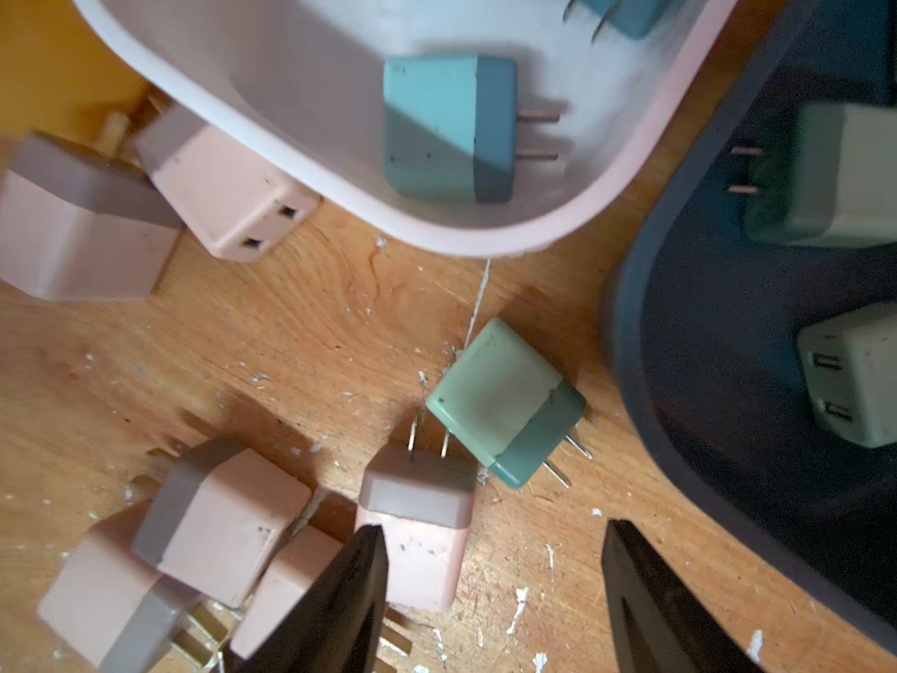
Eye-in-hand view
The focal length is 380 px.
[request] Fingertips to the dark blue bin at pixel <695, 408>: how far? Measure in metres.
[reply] 0.104 metres
